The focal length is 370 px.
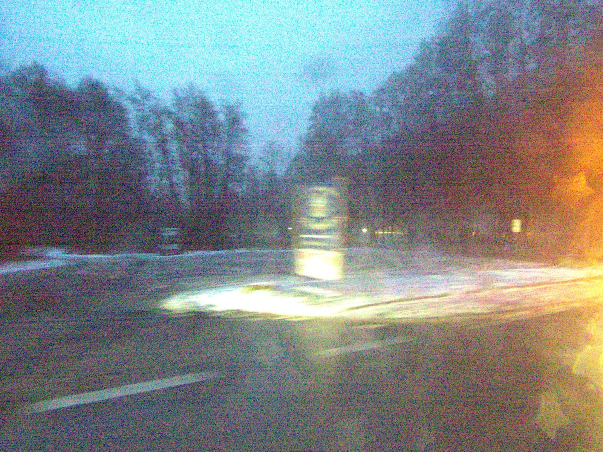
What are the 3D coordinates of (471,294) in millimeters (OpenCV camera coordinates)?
(3847, 1496, 8369)

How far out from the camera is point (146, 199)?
47.0 m

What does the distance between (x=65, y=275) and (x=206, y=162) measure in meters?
27.6

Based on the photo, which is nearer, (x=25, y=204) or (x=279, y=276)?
(x=279, y=276)

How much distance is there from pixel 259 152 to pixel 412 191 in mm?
25265

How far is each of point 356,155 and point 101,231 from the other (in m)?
35.1

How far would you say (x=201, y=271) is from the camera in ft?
46.1

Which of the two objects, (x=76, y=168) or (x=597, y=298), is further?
(x=76, y=168)

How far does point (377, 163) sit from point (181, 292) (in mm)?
35050

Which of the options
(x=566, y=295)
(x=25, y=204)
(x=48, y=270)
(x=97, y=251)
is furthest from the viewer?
(x=97, y=251)

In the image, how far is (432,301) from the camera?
294 inches

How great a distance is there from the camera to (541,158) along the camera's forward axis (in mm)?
22697

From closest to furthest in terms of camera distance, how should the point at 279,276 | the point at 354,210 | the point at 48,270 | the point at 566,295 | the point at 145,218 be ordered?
the point at 566,295 → the point at 279,276 → the point at 48,270 → the point at 145,218 → the point at 354,210

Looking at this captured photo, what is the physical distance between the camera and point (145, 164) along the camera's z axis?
1866 inches

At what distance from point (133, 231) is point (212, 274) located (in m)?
32.3

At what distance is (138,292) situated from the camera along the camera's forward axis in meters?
9.36

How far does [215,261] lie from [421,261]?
389 inches

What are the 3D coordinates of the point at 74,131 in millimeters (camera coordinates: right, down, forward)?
(-21754, -8718, 35711)

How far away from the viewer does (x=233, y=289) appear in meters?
8.78

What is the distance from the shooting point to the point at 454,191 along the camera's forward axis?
38674 mm

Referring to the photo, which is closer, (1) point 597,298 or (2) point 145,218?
(1) point 597,298

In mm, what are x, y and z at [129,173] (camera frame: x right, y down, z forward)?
(-17959, -5235, 38947)

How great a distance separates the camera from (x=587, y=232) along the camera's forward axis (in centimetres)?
3496
